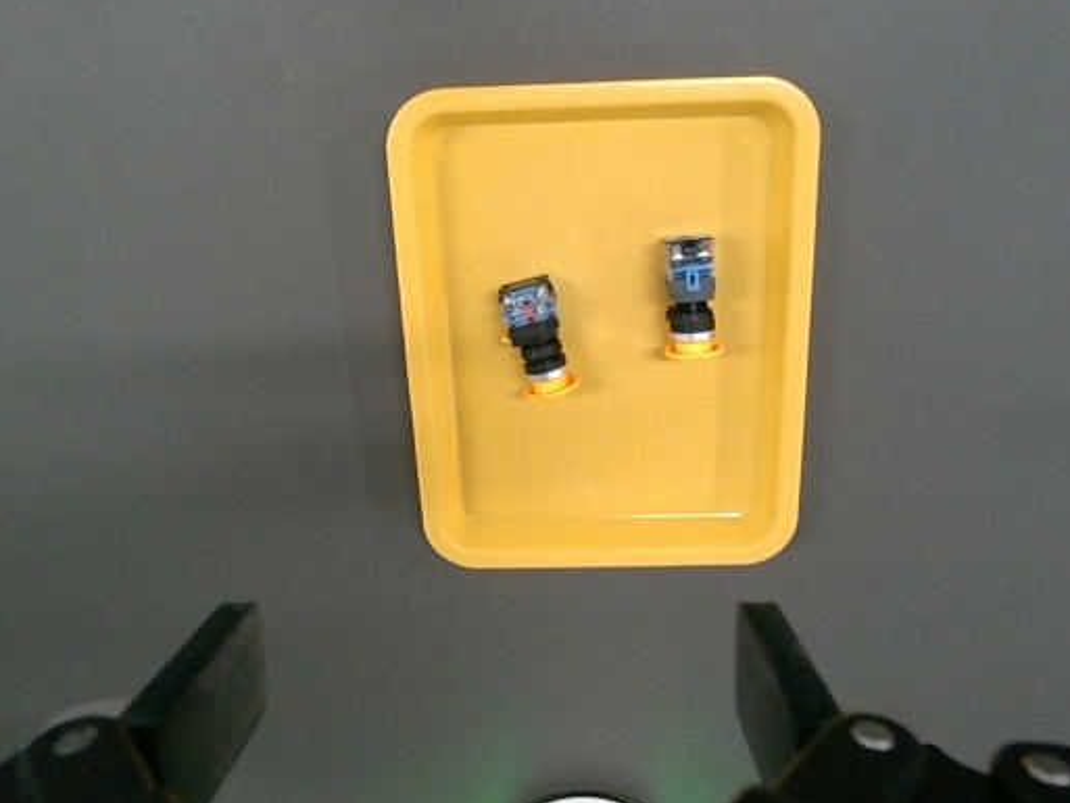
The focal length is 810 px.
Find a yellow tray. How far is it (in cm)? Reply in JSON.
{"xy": [668, 459], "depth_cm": 58.4}
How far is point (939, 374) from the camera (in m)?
0.556
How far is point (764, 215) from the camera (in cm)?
52.8
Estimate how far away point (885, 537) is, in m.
0.595
